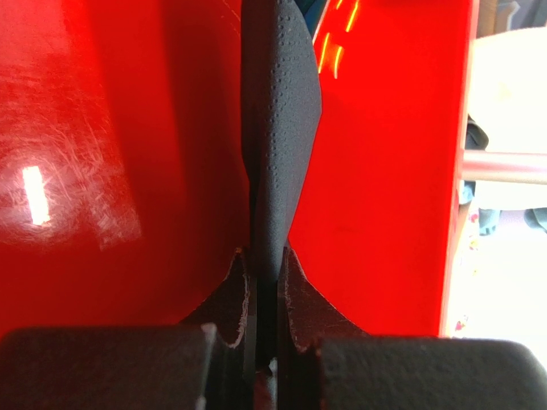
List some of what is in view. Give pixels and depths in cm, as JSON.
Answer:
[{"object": "red bin", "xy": [72, 128], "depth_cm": 9.6}, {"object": "black paper napkin", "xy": [281, 128], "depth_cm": 10.5}]

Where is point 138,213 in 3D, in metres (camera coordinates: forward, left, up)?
(0.116, 0.043, -0.003)

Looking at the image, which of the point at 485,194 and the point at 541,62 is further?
the point at 485,194

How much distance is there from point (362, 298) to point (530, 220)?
26.16 inches

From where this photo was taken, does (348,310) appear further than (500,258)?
No

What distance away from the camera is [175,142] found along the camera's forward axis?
124 mm

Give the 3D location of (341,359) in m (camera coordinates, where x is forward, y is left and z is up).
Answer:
(0.031, -0.006, -0.013)

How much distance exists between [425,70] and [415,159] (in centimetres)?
3.1

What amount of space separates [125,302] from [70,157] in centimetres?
4.8

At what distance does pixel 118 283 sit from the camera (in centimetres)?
11.3

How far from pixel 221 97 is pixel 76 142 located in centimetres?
5.8

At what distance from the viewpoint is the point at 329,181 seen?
0.511 feet

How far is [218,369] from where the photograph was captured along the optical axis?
3.9 centimetres

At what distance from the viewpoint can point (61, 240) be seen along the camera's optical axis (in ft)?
0.320

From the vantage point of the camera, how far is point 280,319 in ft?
0.263

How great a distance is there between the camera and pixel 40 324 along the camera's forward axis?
0.097m

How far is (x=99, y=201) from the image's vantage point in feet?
0.345
